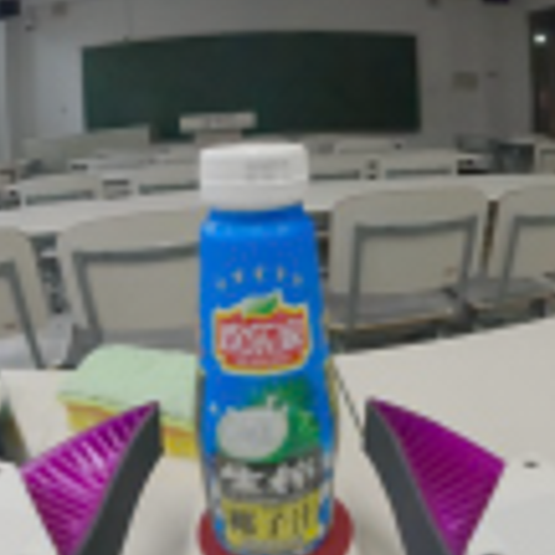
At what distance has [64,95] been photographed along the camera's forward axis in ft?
17.700

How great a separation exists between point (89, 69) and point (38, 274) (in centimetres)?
558.4

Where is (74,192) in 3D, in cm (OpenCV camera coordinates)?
(-97.4, -39.5, 198.0)

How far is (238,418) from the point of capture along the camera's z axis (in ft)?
0.564

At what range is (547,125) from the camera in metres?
5.202

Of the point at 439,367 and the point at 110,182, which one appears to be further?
the point at 110,182

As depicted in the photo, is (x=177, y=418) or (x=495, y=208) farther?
(x=495, y=208)

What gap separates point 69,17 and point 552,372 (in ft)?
21.964

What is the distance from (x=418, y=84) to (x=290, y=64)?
1935 mm

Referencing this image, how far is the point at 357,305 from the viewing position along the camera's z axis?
1164 millimetres

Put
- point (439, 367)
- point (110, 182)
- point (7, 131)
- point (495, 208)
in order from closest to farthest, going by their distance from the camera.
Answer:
point (439, 367)
point (495, 208)
point (110, 182)
point (7, 131)

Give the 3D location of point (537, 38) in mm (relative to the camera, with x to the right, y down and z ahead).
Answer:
(3735, -3273, 4898)

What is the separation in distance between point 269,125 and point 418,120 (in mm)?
2226

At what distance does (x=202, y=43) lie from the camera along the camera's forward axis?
540.5cm

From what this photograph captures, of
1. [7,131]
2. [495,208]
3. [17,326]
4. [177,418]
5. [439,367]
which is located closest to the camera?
[177,418]

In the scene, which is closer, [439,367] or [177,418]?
[177,418]

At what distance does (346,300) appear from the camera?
49.18 inches

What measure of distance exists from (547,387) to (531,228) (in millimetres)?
992

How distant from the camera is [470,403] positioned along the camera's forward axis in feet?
1.088

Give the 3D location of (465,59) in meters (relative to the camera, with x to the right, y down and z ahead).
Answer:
(2.916, -3.274, 5.871)

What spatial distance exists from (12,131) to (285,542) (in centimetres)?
649.0

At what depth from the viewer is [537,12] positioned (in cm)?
469.6

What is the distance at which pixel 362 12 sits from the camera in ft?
18.027
